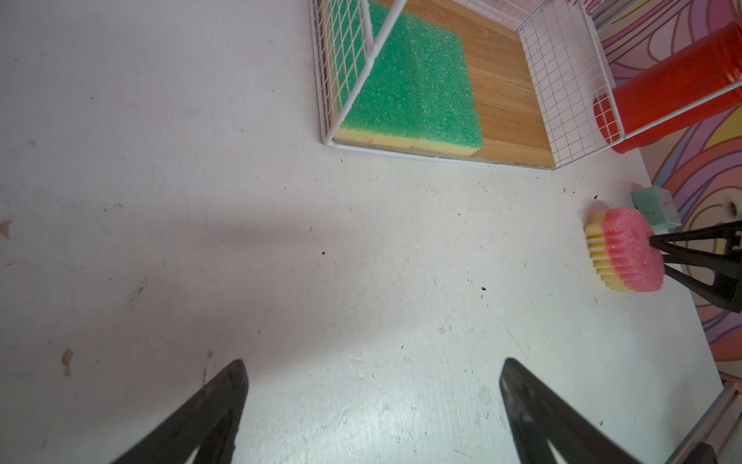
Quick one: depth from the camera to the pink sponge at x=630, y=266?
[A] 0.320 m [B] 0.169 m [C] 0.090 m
A
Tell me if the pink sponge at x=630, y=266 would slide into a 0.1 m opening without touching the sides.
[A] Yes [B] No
A
